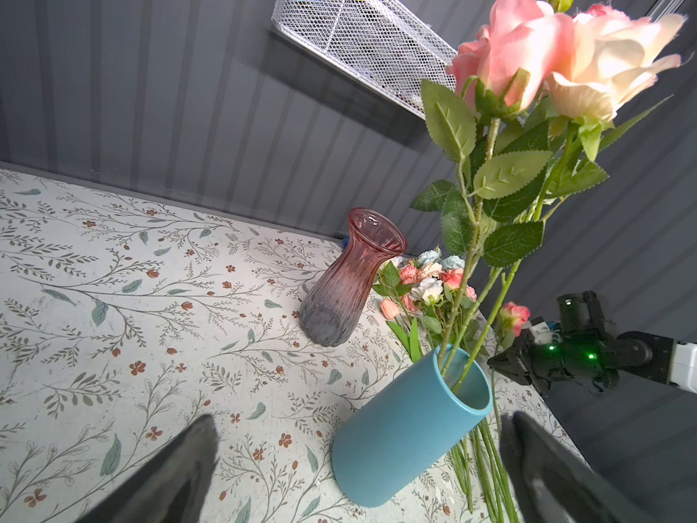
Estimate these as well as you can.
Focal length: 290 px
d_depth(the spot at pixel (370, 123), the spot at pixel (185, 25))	17.9 cm
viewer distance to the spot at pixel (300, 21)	40.6 cm
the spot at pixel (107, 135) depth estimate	53.2 cm
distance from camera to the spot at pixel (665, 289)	58.1 cm
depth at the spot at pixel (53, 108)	48.9 cm
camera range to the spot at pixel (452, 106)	20.7 cm
